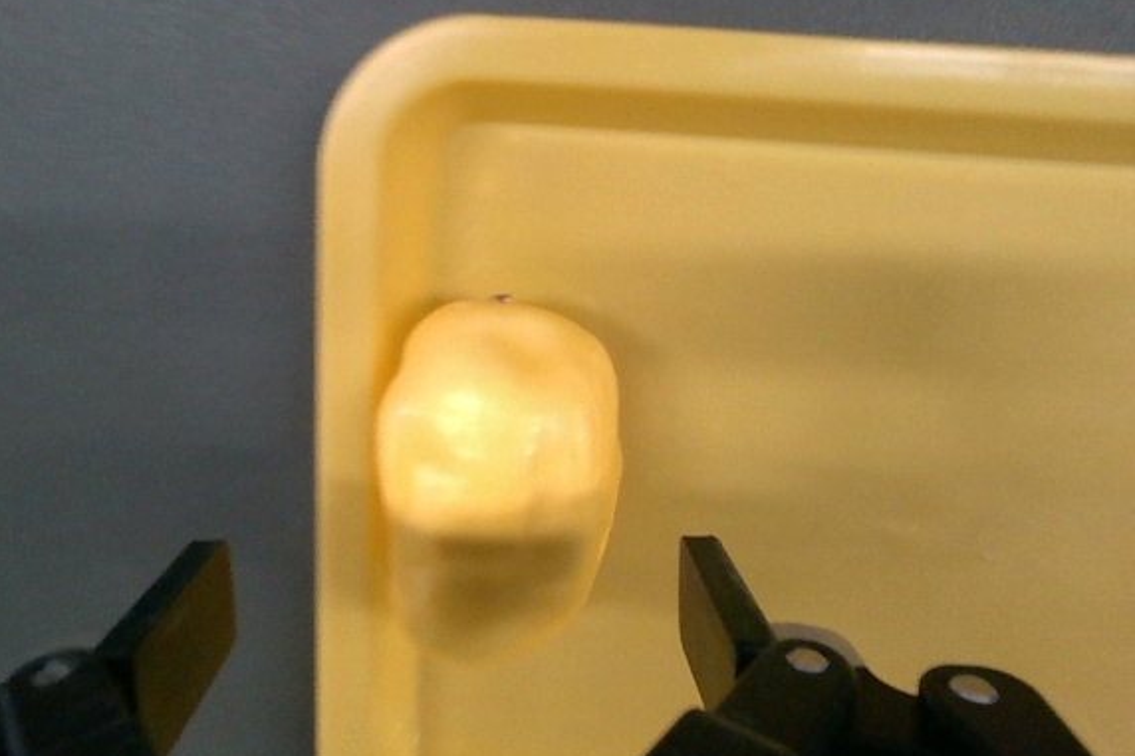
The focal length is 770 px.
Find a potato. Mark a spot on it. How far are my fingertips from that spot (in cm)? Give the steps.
Where the fingertips would meet: at (457, 589), depth ~ 16.4 cm
Potato: at (501, 459), depth ~ 18.1 cm
Ahead = object depth - fingertip depth = 18.1 - 16.4 = 1.7 cm
Right of the fingertips ~ 0.9 cm
Down from the fingertips ~ -2.4 cm
Total distance = sqrt(ahead**2 + right**2 + down**2) = sqrt(1.7**2 + 0.9**2 + (-2.4)**2) = 3.1 cm
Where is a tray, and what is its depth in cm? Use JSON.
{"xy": [818, 310], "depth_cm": 21.2}
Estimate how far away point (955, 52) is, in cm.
17.4
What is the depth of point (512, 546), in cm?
18.5
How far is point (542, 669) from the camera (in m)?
0.239
